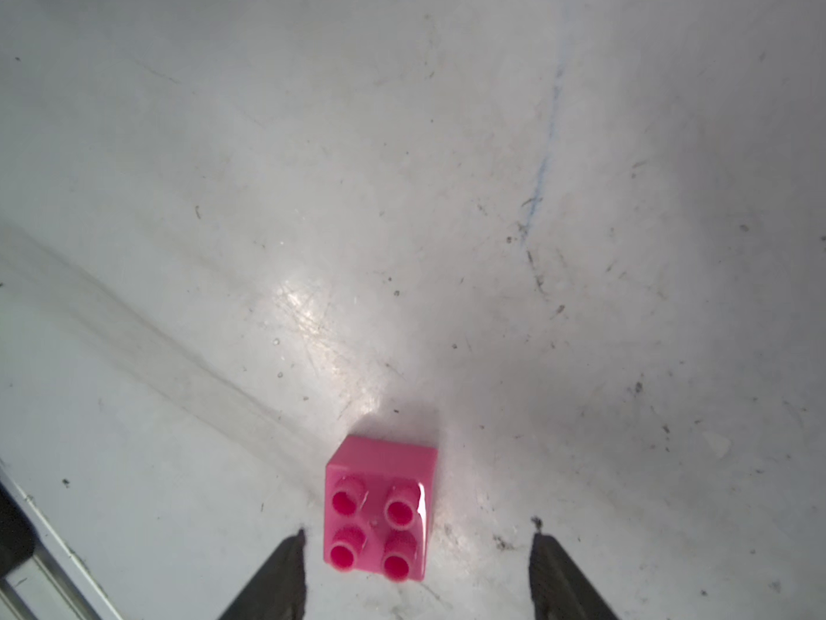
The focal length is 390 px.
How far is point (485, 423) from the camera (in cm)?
12.5
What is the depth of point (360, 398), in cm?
13.0
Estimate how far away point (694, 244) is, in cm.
10.7
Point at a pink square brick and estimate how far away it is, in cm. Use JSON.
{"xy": [378, 473], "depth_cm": 11.4}
